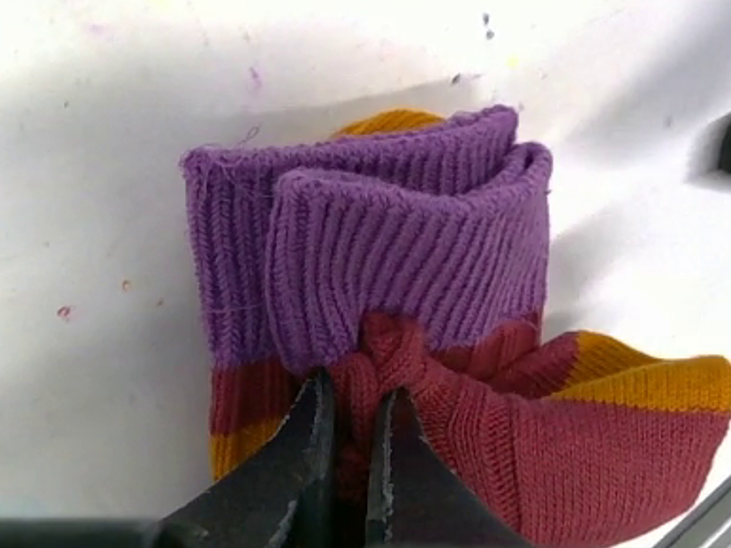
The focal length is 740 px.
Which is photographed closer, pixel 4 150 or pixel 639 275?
pixel 4 150

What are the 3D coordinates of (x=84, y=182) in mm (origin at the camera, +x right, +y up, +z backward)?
(-51, 16, -137)

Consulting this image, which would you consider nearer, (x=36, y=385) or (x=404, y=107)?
(x=36, y=385)

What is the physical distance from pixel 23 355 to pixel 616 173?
16.1cm

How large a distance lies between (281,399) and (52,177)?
0.195ft

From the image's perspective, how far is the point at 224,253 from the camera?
0.14 meters

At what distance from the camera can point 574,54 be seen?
198mm

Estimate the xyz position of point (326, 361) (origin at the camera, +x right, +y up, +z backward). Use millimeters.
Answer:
(-7, -17, -144)

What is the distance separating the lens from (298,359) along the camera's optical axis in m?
0.14

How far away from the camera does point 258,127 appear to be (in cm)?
15.4

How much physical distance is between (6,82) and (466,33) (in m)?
0.10

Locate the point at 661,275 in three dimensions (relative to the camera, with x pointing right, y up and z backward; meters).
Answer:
(0.093, -0.001, -0.230)

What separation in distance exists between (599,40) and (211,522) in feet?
0.57

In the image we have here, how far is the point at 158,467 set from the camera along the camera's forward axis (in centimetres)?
15.1

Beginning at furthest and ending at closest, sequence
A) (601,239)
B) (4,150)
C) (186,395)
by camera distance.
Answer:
(601,239) > (186,395) > (4,150)

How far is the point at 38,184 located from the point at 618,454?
124 millimetres

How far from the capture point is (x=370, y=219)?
0.14 m

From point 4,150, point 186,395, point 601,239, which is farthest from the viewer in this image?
point 601,239

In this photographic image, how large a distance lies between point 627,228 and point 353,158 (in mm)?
111

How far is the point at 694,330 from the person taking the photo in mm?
243

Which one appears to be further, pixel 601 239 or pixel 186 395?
pixel 601 239

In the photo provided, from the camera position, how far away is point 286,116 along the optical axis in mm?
157

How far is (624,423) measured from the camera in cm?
15.3
